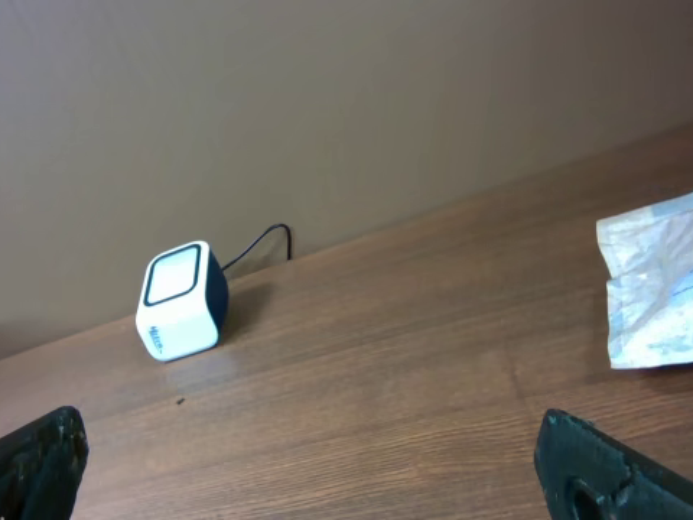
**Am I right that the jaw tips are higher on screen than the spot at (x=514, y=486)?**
Yes.

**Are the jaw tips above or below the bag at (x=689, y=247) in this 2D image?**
Below.

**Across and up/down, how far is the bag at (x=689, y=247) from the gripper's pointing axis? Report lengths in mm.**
Right: 260 millimeters, down: 55 millimeters.

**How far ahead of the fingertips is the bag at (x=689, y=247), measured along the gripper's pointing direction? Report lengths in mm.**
226 millimeters.

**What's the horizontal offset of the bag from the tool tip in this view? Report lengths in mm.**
Right: 260 millimeters.

